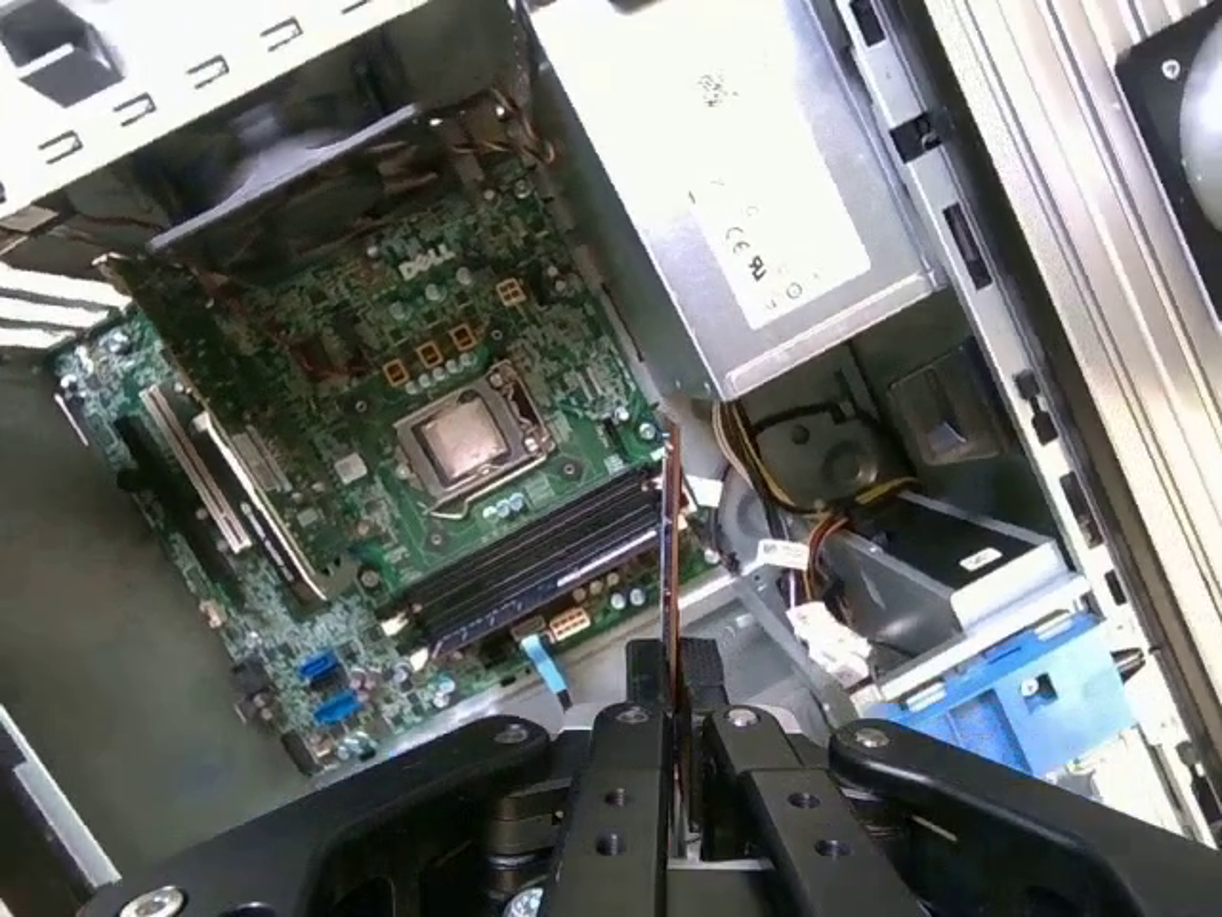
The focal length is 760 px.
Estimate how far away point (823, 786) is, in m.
0.095
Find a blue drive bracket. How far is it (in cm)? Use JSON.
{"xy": [1033, 705], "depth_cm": 24.7}
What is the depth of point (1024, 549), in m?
0.253
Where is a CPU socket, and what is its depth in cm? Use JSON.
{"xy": [482, 434], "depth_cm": 37.0}
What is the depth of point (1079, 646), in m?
0.243
